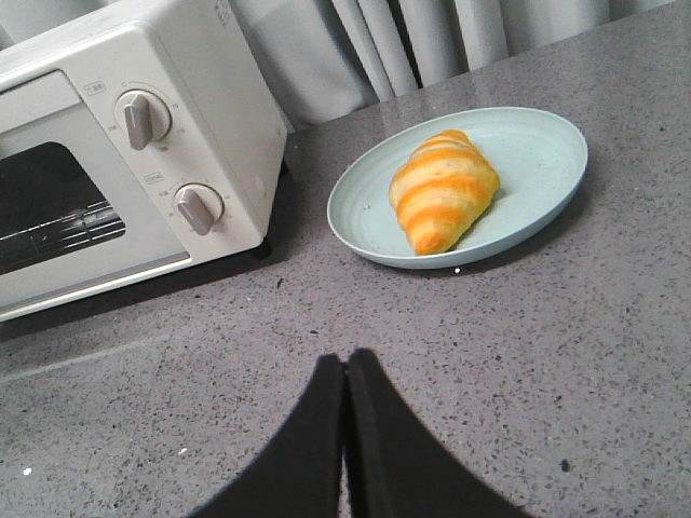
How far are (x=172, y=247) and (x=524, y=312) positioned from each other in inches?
10.77

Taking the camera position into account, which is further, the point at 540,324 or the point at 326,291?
the point at 326,291

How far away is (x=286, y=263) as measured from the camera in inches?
17.31

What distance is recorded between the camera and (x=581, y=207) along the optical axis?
1.198 ft

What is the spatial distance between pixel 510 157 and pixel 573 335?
0.193m

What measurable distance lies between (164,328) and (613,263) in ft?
1.084

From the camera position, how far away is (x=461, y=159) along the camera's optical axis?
379mm

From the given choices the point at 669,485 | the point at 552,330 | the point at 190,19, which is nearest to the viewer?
the point at 669,485

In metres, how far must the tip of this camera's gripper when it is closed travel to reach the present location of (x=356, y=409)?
0.029

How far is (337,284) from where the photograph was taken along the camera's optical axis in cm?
39.6

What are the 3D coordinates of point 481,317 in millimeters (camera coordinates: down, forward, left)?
(43, 321, -80)

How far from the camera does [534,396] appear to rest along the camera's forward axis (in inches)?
10.59

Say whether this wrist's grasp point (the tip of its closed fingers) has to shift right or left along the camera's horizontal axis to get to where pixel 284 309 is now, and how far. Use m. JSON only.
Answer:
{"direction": "left", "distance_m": 0.049}

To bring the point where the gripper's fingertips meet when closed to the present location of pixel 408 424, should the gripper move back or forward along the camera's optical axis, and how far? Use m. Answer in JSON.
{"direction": "back", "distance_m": 0.035}

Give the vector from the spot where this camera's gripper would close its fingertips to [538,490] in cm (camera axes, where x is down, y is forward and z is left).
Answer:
(7.5, 11.6, -8.2)

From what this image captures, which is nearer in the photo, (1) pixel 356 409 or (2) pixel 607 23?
(1) pixel 356 409

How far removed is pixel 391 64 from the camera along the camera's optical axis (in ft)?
1.992

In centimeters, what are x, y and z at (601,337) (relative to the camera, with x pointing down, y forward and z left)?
(4.7, 28.2, -13.3)

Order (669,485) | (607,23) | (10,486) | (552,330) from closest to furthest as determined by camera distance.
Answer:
1. (669,485)
2. (552,330)
3. (10,486)
4. (607,23)

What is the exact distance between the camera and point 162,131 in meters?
0.361

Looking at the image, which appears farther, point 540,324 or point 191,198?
point 191,198

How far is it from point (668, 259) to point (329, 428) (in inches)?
11.50

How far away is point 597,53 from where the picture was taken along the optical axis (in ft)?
1.752

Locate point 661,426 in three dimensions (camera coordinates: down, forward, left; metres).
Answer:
(0.079, 0.236, -0.138)

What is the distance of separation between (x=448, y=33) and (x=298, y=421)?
0.598 metres

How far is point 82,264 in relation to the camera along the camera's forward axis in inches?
17.19

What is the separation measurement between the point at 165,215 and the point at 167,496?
0.200m
